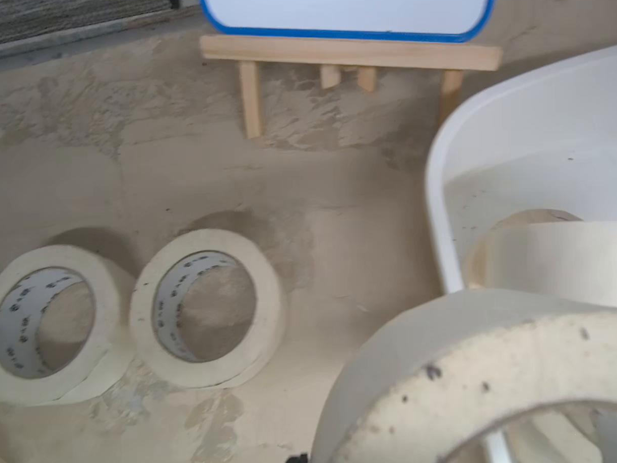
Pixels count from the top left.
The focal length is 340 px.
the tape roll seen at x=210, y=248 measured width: 12 cm
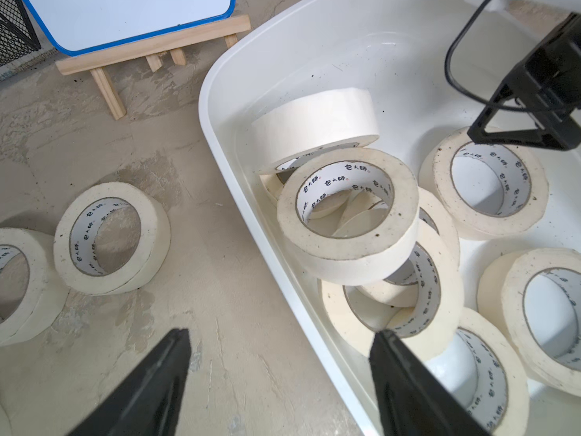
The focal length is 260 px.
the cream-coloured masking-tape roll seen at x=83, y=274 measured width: 12 cm
